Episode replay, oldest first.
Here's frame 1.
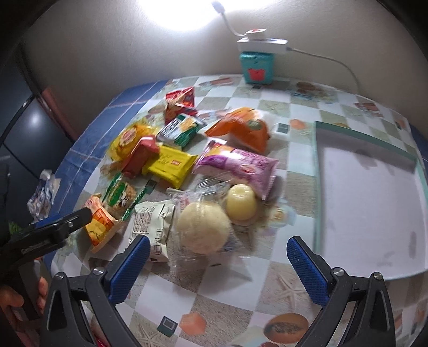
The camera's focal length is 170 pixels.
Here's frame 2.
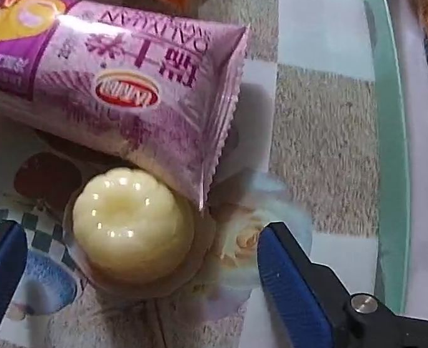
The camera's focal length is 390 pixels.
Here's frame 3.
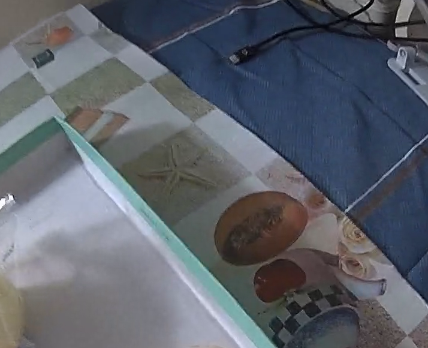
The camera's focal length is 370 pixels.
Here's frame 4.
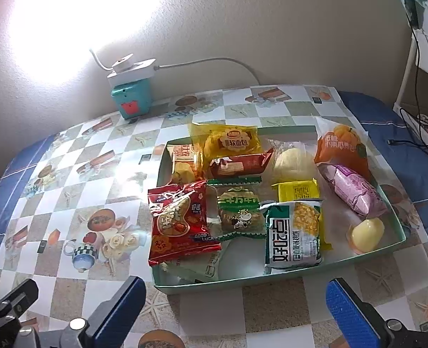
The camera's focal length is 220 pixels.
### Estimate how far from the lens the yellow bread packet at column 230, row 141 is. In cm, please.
29.3 centimeters

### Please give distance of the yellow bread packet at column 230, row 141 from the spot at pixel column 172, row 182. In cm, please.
9.5 centimeters

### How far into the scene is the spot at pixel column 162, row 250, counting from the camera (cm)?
20.1 centimeters

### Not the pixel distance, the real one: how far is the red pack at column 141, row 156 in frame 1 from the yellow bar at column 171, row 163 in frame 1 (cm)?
5.4 centimeters

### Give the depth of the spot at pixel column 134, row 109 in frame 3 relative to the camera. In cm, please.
27.0 centimeters

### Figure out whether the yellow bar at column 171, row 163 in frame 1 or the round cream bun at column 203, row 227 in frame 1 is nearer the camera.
The round cream bun

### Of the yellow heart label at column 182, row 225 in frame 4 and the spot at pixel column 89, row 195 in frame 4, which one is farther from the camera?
The spot at pixel column 89, row 195 in frame 4

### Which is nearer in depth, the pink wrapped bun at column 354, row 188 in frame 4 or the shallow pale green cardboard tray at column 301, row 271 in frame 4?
The shallow pale green cardboard tray

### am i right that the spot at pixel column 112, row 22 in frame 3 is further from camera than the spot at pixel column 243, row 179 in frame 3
Yes

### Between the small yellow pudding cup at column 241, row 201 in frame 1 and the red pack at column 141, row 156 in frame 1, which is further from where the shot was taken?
The red pack

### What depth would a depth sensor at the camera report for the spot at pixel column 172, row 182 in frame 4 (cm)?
27.0 centimeters

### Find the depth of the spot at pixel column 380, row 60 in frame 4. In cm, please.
43.0 centimeters

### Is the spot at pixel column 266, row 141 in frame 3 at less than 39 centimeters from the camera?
Yes

